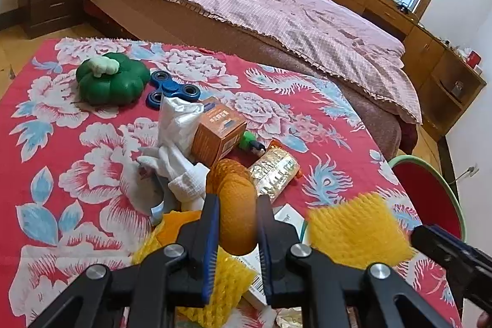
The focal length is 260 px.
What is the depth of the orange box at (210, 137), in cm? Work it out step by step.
Physical size ≈ 6.1 cm
Edges: (197, 160), (228, 107)
Size in the image = √((228 − 197)² + (160 − 107)²) = 61 px
Depth = focal length × physical size ÷ size in the image = 260 × 6.1 ÷ 61 = 26.0 cm
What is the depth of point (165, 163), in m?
0.191
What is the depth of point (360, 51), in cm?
93.0
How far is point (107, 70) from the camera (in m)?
0.254
